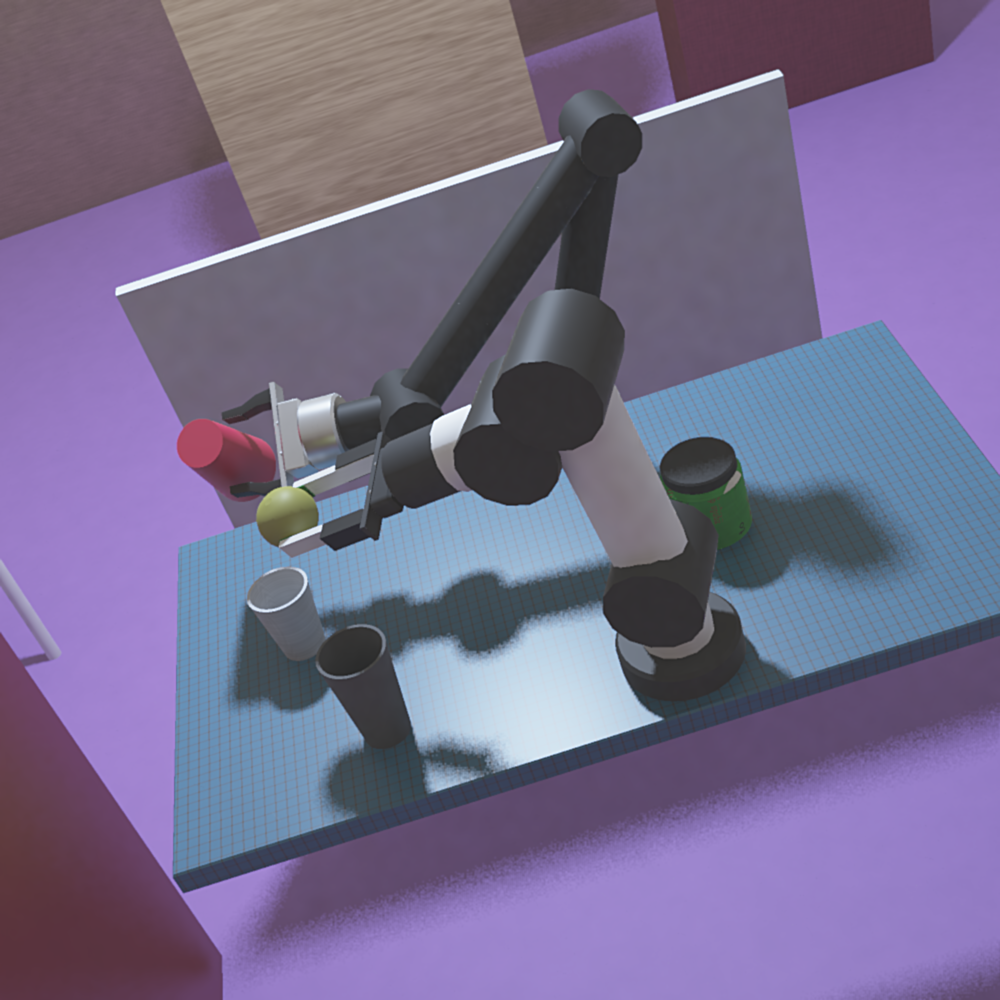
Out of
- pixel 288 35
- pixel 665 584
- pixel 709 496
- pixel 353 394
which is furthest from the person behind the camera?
pixel 288 35

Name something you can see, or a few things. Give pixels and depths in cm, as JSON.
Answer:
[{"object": "cup", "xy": [288, 611], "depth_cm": 148.6}]

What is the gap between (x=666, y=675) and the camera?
1.338m

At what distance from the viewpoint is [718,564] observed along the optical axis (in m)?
1.483

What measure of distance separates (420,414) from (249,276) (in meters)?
0.539

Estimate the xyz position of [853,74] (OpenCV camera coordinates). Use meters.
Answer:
(0.945, -1.138, 3.855)

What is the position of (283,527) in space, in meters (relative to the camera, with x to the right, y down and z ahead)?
(-0.205, 0.026, 1.367)

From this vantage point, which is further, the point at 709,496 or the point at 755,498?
the point at 755,498

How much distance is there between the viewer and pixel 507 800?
7.668 feet

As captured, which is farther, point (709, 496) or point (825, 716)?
point (825, 716)

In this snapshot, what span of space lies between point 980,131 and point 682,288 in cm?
187.0

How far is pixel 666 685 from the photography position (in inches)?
52.77

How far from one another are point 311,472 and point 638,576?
429 millimetres

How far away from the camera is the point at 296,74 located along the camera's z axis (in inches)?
120.42

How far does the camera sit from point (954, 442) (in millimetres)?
1529

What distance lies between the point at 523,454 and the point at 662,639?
0.759 ft

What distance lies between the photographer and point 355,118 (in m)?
3.137

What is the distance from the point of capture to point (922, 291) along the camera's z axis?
309.6 cm
